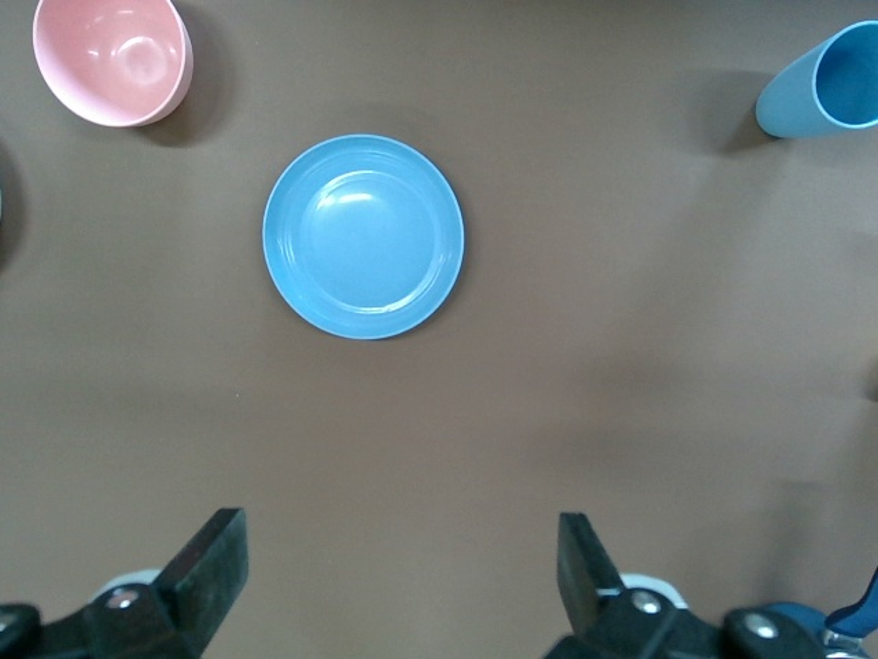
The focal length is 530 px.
(1) Say whether the blue plate at (365,238) is less than 17 centimeters from the pincer tips. True or false?
Solution: False.
